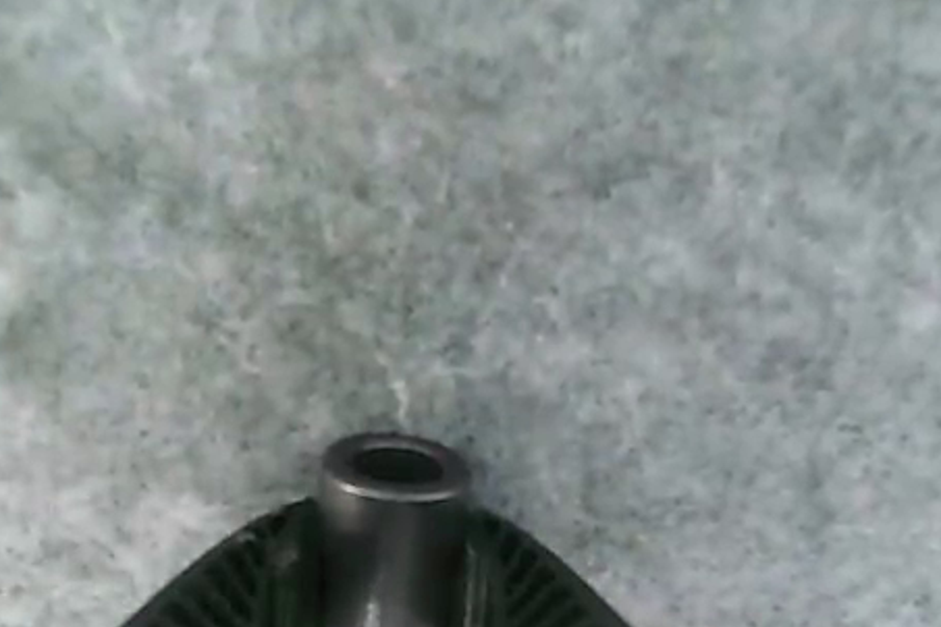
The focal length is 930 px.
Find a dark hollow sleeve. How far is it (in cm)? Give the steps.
Pixel: (385, 619)
Edges: (324, 582), (469, 594)
Size in the image = √((469 - 324)² + (594 - 582)²) = 145 px
Physical size ≈ 1.8 cm
Distance from the camera = focal length · physical size / size in the image = 930 · 1.8 / 145 = 11.5 cm
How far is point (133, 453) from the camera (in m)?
0.124
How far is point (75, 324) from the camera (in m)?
0.119
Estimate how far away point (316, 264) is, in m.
0.116
